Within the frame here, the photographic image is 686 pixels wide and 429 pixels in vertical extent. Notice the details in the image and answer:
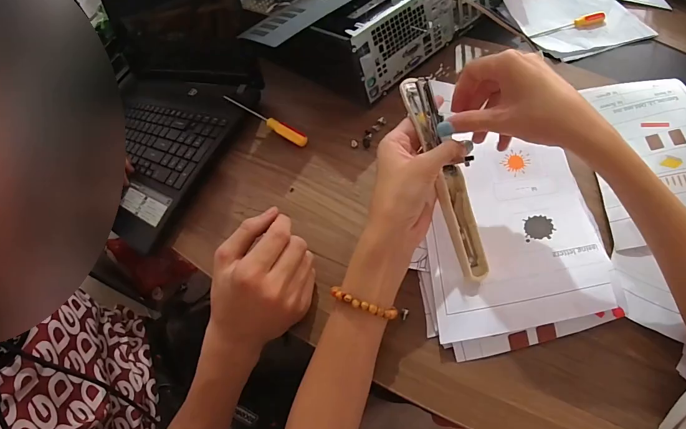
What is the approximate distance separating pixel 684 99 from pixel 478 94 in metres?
0.257

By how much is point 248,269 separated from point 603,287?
28.1 cm

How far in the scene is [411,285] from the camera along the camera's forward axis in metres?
0.318

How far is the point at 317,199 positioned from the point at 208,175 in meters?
0.159

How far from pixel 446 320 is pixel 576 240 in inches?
5.28

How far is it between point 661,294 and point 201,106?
58.7 centimetres

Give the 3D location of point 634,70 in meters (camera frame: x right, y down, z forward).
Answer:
(0.375, -0.202, 0.375)

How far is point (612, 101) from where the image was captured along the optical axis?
0.333m

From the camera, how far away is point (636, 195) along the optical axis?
0.189 metres

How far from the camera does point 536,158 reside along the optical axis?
335 mm

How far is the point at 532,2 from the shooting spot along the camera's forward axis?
1.545 feet

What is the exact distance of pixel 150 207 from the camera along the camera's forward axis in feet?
1.428

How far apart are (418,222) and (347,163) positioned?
15.1 centimetres

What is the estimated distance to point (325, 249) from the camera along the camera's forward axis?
36.0cm

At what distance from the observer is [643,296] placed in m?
0.239

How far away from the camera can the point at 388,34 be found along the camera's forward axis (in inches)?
15.26

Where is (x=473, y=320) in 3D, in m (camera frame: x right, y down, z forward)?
(0.100, 0.082, 0.278)

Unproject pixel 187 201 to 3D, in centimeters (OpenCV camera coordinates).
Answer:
(-18.9, -1.7, 44.1)
